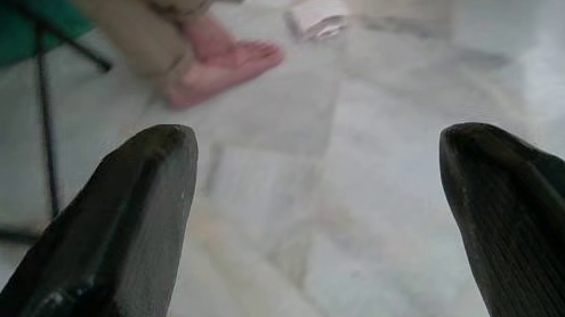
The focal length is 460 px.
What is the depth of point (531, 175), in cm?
7.0
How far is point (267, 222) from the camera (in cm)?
76.2
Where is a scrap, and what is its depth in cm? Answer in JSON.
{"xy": [319, 19], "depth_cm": 91.2}
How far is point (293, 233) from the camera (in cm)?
74.7
